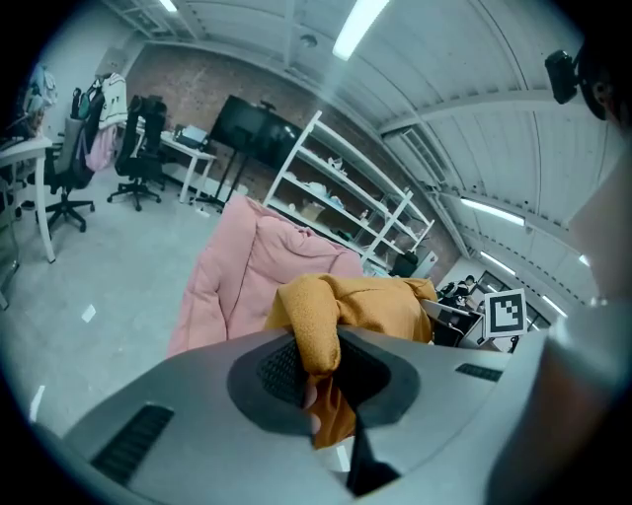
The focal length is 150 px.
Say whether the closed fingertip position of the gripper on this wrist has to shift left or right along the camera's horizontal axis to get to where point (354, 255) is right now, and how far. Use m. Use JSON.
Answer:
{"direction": "right", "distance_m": 0.170}

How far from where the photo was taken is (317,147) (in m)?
2.276

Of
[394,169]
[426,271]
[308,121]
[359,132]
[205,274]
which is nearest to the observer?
[205,274]

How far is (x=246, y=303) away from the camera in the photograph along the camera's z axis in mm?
483

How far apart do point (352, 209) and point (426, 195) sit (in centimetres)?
197.3

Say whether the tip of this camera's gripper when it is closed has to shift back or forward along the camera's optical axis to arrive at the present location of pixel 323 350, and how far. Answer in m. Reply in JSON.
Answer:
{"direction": "back", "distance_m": 0.028}

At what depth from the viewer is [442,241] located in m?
4.052

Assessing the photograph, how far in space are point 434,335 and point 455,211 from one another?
192.36 inches

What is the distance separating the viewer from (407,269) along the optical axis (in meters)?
2.776

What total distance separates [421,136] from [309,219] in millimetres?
2273

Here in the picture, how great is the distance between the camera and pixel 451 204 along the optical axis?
309.6 cm

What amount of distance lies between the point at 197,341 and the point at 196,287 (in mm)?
132

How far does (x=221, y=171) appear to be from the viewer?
2112mm

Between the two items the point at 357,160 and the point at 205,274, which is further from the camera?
the point at 357,160

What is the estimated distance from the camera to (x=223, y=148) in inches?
77.19

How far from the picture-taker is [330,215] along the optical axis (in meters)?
2.905

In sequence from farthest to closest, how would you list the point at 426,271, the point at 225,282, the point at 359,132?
the point at 426,271
the point at 359,132
the point at 225,282

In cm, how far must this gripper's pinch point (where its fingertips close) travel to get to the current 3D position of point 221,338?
38.4

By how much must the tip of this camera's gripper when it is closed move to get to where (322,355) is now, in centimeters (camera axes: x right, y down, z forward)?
(-0.5, 1.2, -2.9)

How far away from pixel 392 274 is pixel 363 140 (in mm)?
2684

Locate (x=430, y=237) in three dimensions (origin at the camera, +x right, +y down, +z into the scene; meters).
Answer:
(3.312, -0.387, 3.827)

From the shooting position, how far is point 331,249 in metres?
0.677

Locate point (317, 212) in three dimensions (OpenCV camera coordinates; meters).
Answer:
(-0.013, -0.576, 2.231)

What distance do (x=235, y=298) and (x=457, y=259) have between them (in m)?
7.400

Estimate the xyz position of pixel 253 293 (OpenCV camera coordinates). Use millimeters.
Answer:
(-234, 156, 502)

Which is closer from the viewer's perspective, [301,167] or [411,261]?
[301,167]

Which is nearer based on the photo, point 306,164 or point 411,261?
point 306,164
